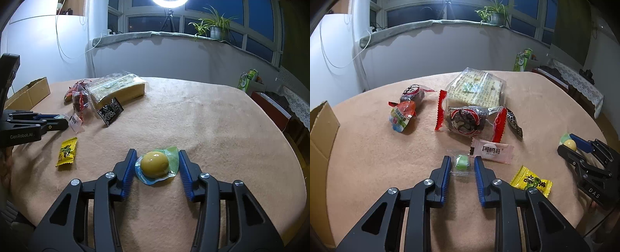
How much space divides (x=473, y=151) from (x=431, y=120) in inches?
3.05

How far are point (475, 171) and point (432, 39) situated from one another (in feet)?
2.241

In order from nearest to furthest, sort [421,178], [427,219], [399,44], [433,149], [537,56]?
[427,219] < [421,178] < [433,149] < [399,44] < [537,56]

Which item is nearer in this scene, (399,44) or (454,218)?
(454,218)

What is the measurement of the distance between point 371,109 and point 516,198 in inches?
10.23

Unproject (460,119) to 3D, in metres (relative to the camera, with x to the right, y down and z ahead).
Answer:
(-0.002, -0.010, 0.128)

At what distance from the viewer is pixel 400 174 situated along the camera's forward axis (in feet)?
0.358

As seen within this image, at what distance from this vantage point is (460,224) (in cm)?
8.1

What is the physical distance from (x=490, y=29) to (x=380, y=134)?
811 millimetres

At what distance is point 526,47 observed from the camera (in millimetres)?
690

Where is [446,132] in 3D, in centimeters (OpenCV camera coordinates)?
(-2.1, 0.5, 15.5)

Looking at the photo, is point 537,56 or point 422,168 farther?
point 537,56

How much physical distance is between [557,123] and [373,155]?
0.316 m

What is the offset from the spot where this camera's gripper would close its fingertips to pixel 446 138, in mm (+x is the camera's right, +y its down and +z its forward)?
(-20, -22, 18)

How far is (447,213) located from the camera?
8.7 cm

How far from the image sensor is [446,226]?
0.078 meters

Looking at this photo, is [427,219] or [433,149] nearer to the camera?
[427,219]

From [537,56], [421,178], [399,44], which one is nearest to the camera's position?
[421,178]

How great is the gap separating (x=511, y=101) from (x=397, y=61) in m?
0.634

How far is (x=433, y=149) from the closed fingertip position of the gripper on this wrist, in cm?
3.5

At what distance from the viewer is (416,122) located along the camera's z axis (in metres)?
0.164

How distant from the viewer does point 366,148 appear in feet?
0.410

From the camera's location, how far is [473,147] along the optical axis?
0.131 meters

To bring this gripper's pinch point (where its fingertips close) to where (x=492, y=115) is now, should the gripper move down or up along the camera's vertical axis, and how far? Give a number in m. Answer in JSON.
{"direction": "up", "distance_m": 0.048}

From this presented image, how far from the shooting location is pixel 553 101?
244mm

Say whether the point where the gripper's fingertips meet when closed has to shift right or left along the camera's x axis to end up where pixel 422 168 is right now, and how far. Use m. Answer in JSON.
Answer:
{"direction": "left", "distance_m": 0.042}

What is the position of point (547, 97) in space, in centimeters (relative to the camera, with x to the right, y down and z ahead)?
(23.1, -8.6, 25.5)
